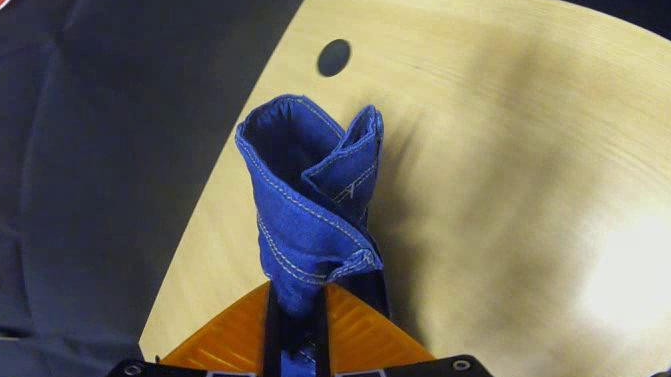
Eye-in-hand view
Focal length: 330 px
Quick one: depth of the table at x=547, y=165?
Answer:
19.1 centimeters
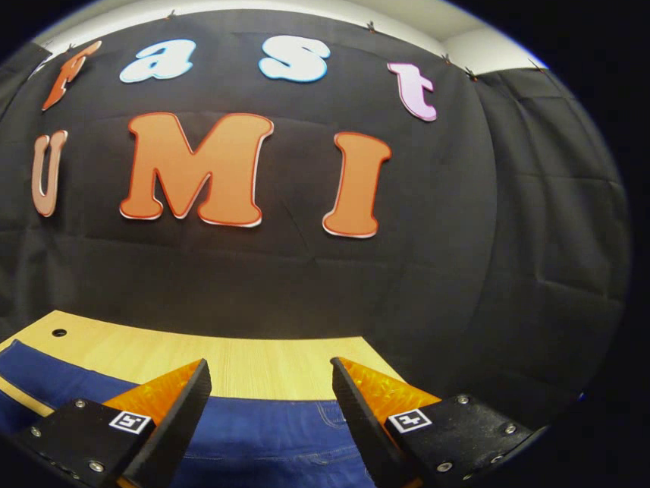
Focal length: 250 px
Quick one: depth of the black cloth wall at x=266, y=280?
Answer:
60.4 centimeters
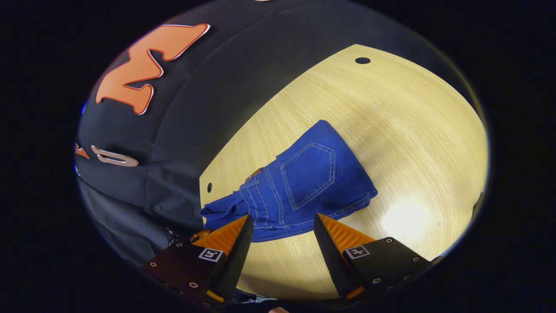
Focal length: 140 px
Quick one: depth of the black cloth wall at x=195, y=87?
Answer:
30.1 centimeters
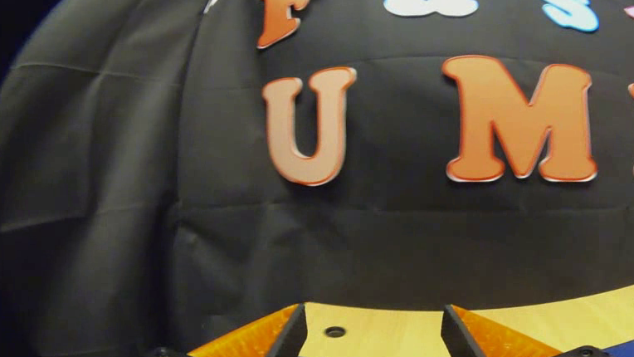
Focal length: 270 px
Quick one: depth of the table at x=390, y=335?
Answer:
58.1 centimeters
